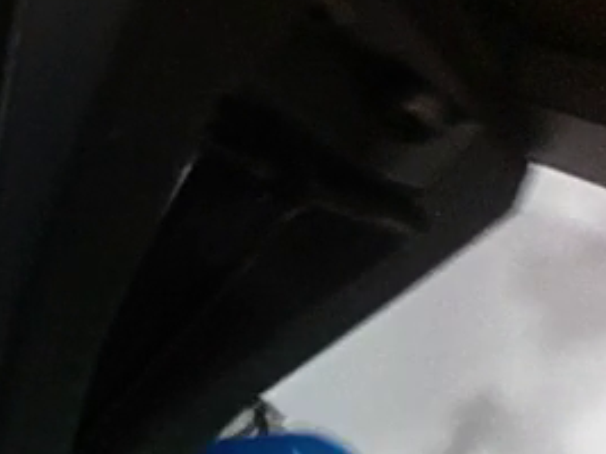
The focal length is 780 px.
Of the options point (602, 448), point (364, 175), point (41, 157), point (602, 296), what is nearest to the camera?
point (41, 157)

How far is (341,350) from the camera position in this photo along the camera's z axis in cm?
49.1

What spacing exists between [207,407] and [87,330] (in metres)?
0.03

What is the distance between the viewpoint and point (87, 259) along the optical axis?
0.06 meters

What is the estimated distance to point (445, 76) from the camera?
0.07 meters

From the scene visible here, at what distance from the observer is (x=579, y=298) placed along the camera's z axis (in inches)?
18.70

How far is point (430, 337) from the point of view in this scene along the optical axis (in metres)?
0.48

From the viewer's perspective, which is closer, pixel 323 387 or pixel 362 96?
pixel 362 96

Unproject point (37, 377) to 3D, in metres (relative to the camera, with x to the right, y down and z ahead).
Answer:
(-0.023, 0.013, 0.065)

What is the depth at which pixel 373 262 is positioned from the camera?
87mm

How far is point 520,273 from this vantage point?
50.2 centimetres

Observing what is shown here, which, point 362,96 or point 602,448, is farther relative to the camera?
point 602,448

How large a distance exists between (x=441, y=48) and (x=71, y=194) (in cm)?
3.6

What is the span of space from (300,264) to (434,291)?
432 millimetres

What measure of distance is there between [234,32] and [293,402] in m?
0.43

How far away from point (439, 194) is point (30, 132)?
0.153 ft

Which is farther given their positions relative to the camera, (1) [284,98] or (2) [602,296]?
(2) [602,296]

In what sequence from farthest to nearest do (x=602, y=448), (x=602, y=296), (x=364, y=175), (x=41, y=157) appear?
(x=602, y=296) → (x=602, y=448) → (x=364, y=175) → (x=41, y=157)

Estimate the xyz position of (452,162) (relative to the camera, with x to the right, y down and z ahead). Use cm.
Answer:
(1.6, -0.7, 8.3)

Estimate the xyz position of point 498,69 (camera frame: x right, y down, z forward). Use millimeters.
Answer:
(20, -16, 78)

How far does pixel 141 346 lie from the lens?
0.293ft

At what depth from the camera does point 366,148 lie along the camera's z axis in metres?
0.08

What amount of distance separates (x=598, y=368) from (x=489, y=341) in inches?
2.77
